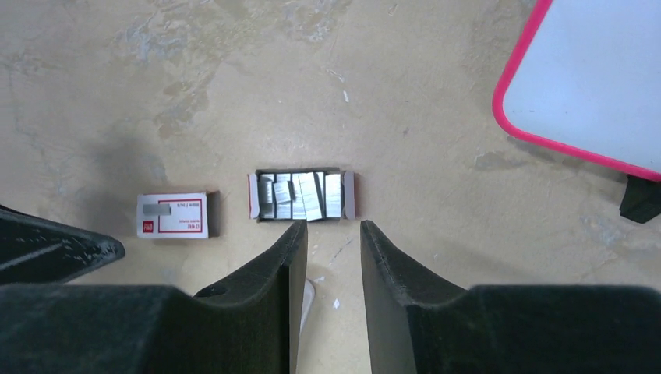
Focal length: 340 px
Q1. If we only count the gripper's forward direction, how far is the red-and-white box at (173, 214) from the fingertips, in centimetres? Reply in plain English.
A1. The forward offset of the red-and-white box at (173, 214) from the gripper's fingertips along the tool axis is 7.5 centimetres.

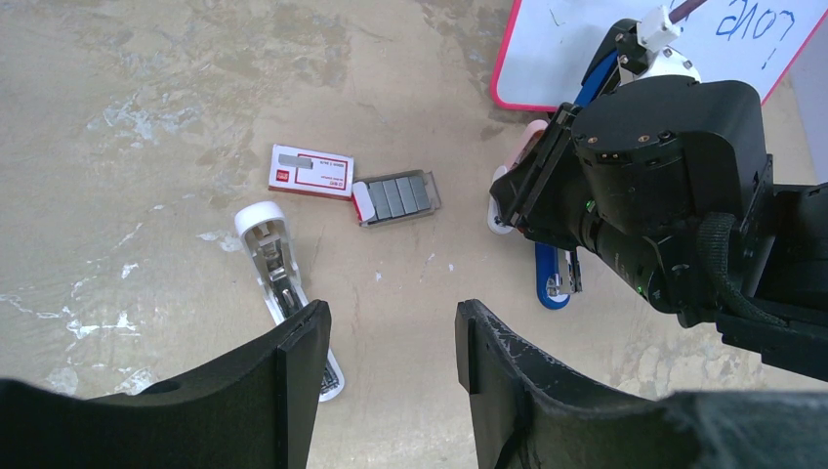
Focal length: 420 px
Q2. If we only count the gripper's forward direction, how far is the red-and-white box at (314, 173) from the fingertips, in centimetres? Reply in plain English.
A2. The forward offset of the red-and-white box at (314, 173) from the gripper's fingertips along the tool axis is 19.8 centimetres.

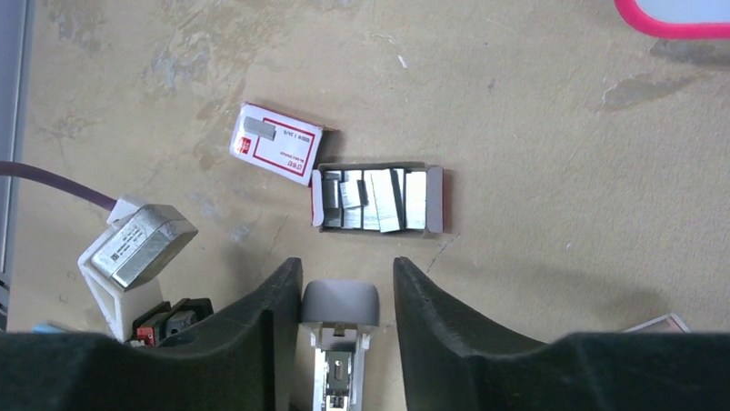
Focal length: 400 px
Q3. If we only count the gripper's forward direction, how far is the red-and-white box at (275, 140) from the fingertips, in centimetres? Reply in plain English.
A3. The forward offset of the red-and-white box at (275, 140) from the gripper's fingertips along the tool axis is 11.7 centimetres.

